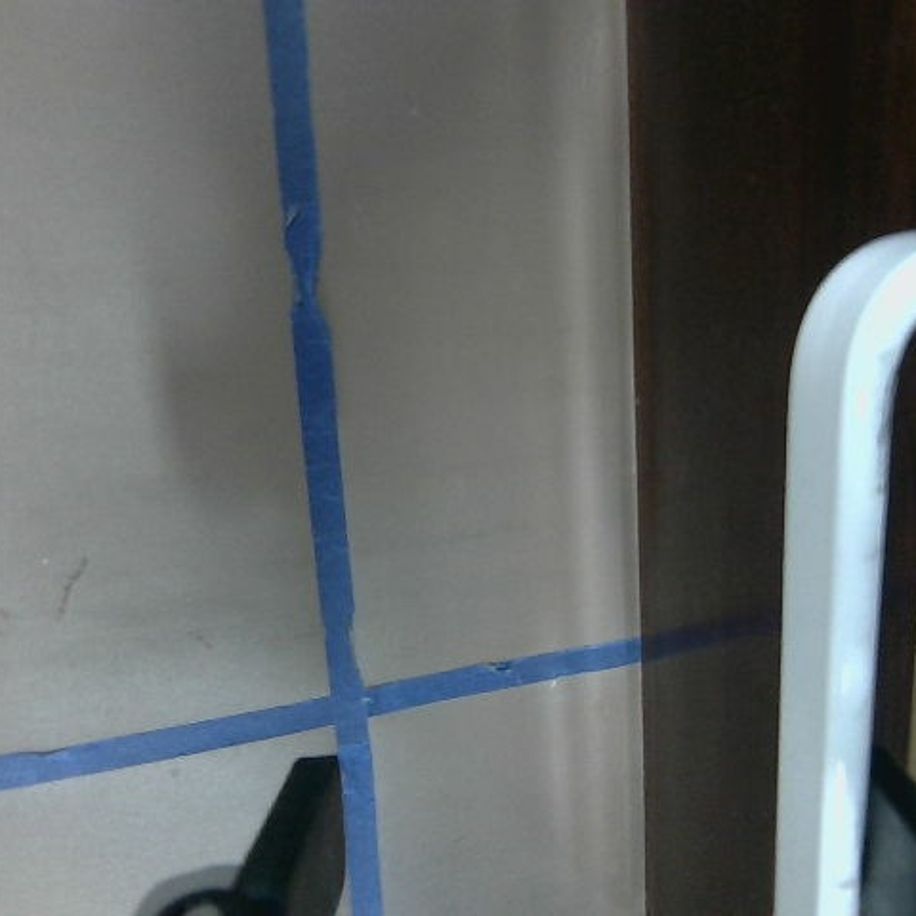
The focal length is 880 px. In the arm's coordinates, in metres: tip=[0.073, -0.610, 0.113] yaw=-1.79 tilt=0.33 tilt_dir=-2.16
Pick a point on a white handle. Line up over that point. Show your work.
White handle: pixel (836, 575)
Going straight down, the gripper lands at: (436, 566)
Gap right in the picture ≈ 0.031 m
Gap up in the picture ≈ 0.045 m
Picture right, in the arm's axes = (cos(yaw), sin(yaw)) = (cos(-1.79), sin(-1.79)) = (-0.217, -0.976)
Picture up, in the arm's axes = (-sin(yaw), cos(yaw)) = (0.976, -0.217)
Move = gap right × picture right + gap up × picture up = 0.031 × (-0.217, -0.976) + 0.045 × (0.976, -0.217) = (0.037, -0.040) m
New position = tip + move = (0.073, -0.610) + (0.037, -0.040) = (0.110, -0.650) m
Distance to move = √(0.037² + (-0.040)²) = 0.054 m
Already lined up (within 0.02 m)? 0.054 ≥ 0.02, so no
